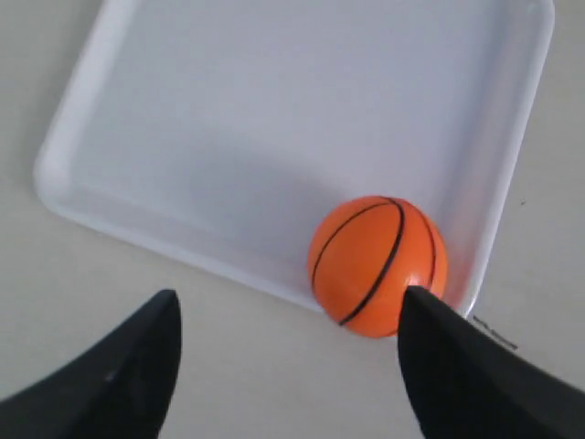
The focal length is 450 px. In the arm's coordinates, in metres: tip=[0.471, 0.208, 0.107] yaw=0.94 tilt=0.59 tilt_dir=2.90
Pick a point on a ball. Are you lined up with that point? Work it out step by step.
Ball: at (377, 266)
Spot straight below the gripper: (322, 310)
Gap right in the image ≈ 0.021 m
Gap up in the image ≈ 0.017 m
Image right, in the arm's axes = (cos(yaw), sin(yaw)) = (cos(0.94), sin(0.94)) = (0.590, 0.808)
Image up, in the arm's axes = (-sin(yaw), cos(yaw)) = (-0.808, 0.590)
Move = gap right × image right + gap up × image up = 0.021 × (0.590, 0.808) + 0.017 × (-0.808, 0.590) = (-0.001, 0.027) m
New position = tip + move = (0.471, 0.208) + (-0.001, 0.027) = (0.470, 0.235) m
Length of the move = √((-0.001)² + 0.027²) = 0.027 m
Lined up (within 0.02 m)? 0.027 ≥ 0.02, so no
